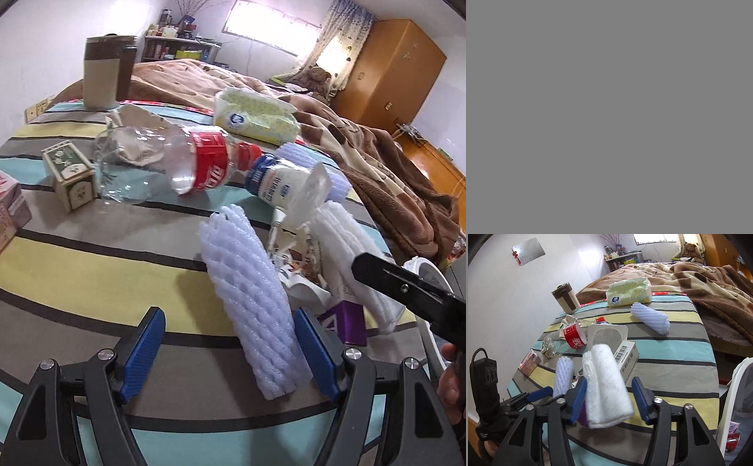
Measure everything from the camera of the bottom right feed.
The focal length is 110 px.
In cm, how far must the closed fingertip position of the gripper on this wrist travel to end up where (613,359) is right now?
2.9

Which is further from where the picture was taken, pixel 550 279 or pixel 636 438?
pixel 550 279

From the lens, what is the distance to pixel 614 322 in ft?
0.879

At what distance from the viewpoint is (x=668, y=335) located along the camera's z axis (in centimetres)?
18.1

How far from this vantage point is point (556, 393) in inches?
5.58

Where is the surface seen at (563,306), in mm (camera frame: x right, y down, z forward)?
(-184, -190, 402)

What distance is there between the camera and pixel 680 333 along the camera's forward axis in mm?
174

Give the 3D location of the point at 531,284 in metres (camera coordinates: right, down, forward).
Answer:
(-0.856, -0.765, 0.832)

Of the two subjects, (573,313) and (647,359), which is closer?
(647,359)

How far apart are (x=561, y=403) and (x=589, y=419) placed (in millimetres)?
36

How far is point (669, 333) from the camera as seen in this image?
18.3 centimetres

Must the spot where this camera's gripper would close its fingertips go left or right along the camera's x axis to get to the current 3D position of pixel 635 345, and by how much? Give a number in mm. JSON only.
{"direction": "right", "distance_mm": 39}

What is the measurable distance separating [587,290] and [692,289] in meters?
0.609

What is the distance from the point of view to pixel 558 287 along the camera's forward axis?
1.212 feet

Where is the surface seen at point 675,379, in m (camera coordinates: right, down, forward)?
(0.095, 0.038, 0.129)

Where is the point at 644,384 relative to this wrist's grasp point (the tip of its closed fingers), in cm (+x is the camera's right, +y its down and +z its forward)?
(5.0, 0.9, 1.5)

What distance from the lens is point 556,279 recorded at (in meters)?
1.078

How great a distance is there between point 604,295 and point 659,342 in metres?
0.457

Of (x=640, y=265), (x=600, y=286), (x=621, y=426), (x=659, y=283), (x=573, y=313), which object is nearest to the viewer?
(x=621, y=426)

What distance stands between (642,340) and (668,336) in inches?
2.04

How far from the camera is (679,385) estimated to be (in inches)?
4.79

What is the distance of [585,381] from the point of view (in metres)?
0.112

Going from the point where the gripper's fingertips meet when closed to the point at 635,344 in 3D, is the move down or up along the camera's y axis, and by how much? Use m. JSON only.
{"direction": "up", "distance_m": 0.048}

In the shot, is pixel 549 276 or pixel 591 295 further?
pixel 549 276

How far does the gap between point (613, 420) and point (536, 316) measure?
1.313 meters

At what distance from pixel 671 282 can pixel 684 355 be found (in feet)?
1.669

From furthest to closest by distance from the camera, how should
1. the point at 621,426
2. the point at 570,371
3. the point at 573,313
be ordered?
the point at 573,313, the point at 570,371, the point at 621,426
